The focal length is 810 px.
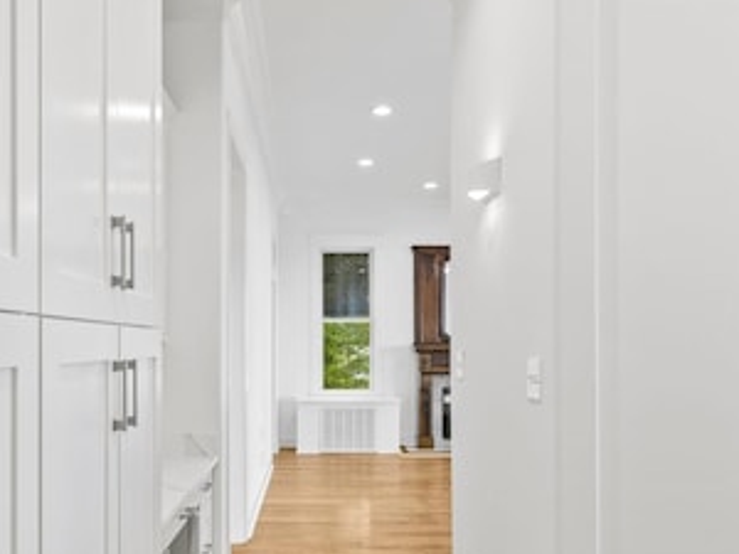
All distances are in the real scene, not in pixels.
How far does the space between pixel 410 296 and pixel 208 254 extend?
631 cm

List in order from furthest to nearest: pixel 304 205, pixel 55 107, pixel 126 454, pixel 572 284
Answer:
1. pixel 304 205
2. pixel 572 284
3. pixel 126 454
4. pixel 55 107

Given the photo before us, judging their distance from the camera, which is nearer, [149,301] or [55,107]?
[55,107]

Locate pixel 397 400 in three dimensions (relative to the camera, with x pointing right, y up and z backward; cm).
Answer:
(32, -144, -941)

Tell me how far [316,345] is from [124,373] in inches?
322

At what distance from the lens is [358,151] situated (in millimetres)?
6998

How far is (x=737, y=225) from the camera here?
7.37 ft

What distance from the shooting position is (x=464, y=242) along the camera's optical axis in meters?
3.28

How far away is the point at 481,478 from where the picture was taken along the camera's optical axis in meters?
2.90

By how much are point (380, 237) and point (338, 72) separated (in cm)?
504

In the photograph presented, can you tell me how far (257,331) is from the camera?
616 centimetres

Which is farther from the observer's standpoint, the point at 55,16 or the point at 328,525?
the point at 328,525

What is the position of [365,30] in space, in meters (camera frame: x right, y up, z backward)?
(-0.03, 1.28, -4.39)

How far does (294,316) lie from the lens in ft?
32.1

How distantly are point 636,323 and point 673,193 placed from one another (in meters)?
0.36

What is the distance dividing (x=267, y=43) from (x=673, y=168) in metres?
2.90

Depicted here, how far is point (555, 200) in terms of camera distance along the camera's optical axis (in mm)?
2069

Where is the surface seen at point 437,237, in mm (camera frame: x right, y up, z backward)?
(807, 460, -10118)

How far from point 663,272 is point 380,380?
25.4 feet

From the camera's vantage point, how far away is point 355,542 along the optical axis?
16.1 feet

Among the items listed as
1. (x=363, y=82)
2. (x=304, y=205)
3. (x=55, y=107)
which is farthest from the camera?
(x=304, y=205)

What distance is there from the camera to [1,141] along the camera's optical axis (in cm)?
102
